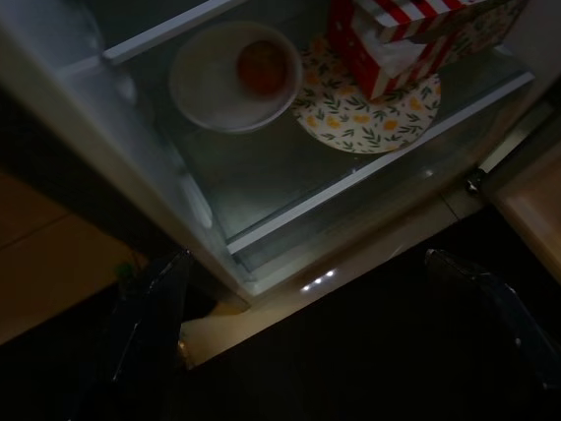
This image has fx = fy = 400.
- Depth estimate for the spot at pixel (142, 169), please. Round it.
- 22 cm.
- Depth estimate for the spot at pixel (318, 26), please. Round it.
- 53 cm.
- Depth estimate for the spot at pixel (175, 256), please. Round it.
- 10 cm.
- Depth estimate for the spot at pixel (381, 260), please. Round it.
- 72 cm.
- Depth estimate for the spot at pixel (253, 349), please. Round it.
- 68 cm.
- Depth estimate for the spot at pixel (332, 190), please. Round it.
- 46 cm.
